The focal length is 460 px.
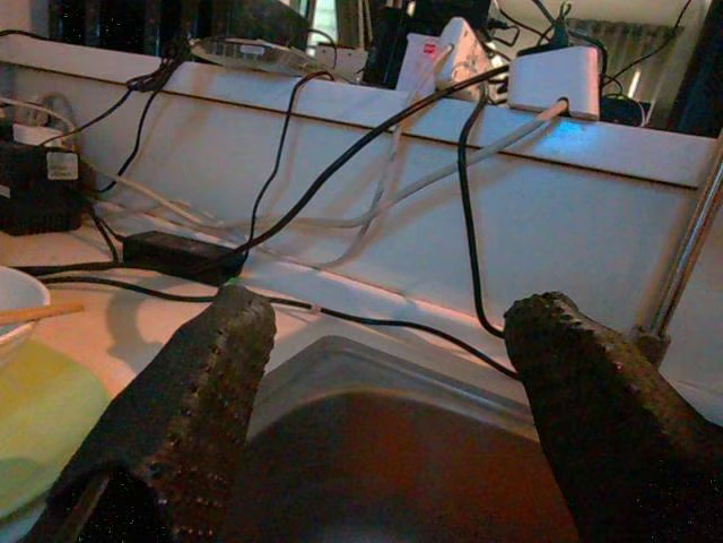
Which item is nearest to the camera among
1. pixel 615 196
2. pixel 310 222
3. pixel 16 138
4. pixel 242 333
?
pixel 242 333

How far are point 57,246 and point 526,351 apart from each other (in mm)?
601

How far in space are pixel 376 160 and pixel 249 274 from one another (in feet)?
0.676

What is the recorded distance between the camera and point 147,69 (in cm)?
55.0

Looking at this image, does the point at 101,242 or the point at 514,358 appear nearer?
the point at 514,358

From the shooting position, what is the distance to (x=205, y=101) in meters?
0.518

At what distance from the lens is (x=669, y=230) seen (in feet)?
1.152

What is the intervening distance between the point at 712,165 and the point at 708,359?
0.162 m

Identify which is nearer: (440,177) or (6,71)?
(440,177)

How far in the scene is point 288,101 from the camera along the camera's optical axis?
1.522 ft

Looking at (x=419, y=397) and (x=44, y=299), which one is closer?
(x=44, y=299)

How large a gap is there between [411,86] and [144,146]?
0.349 metres

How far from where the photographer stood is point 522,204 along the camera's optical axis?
391mm

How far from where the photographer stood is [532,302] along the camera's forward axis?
9.7 centimetres

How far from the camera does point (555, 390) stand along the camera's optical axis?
82 millimetres

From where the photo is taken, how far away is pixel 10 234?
1.790 ft

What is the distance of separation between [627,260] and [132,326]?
0.423 meters

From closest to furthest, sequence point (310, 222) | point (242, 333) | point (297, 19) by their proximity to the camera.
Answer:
1. point (242, 333)
2. point (310, 222)
3. point (297, 19)

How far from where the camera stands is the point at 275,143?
482mm

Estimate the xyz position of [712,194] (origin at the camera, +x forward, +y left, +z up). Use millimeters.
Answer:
(309, -241, 49)

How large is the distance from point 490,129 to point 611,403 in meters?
0.347

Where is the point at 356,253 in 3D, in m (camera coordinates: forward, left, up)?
(0.481, 0.005, 0.012)

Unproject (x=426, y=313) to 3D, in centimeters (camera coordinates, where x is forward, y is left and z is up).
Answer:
(45.9, -6.6, -4.9)
